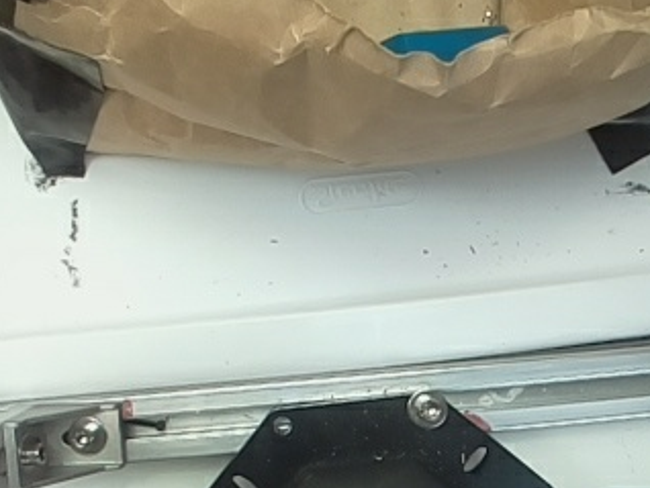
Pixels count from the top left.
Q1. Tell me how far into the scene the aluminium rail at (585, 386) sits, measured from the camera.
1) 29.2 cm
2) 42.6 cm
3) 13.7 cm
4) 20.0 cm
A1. 1) 29.2 cm

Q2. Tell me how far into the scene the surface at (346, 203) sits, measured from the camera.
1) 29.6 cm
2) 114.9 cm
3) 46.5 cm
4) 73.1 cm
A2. 1) 29.6 cm

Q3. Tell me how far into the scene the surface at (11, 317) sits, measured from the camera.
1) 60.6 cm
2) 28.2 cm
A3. 2) 28.2 cm

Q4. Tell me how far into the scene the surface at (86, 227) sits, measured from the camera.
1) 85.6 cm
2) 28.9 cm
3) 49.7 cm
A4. 2) 28.9 cm

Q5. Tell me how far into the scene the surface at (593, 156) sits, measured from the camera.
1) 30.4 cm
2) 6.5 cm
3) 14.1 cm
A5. 1) 30.4 cm

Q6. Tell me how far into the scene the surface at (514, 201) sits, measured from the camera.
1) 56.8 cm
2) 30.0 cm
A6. 2) 30.0 cm

